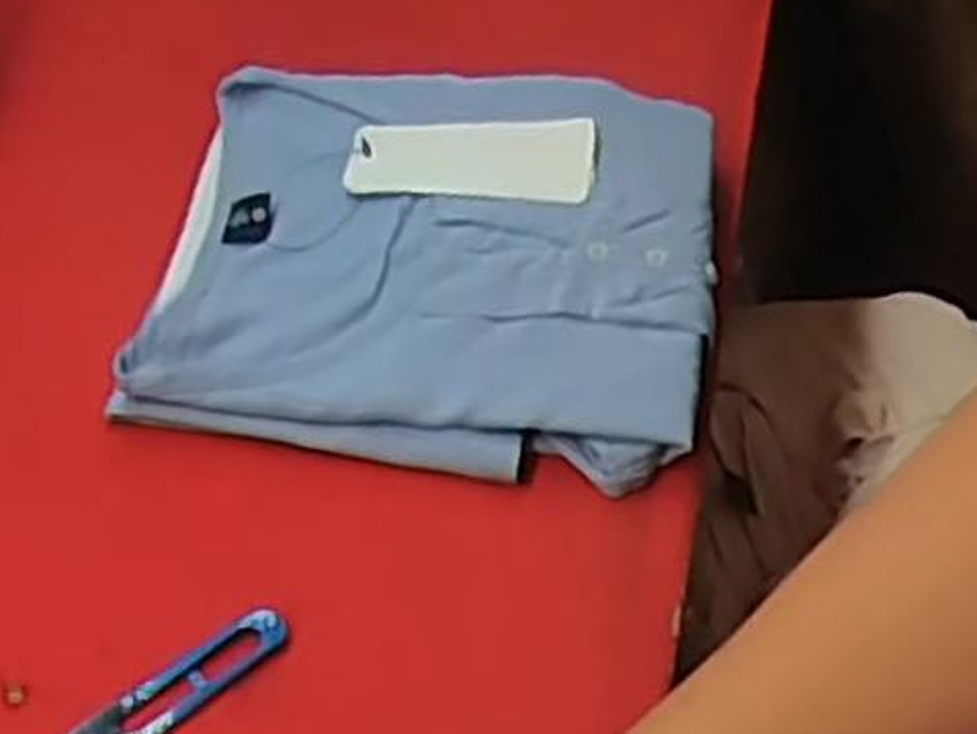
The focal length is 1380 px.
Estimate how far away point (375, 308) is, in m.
0.633
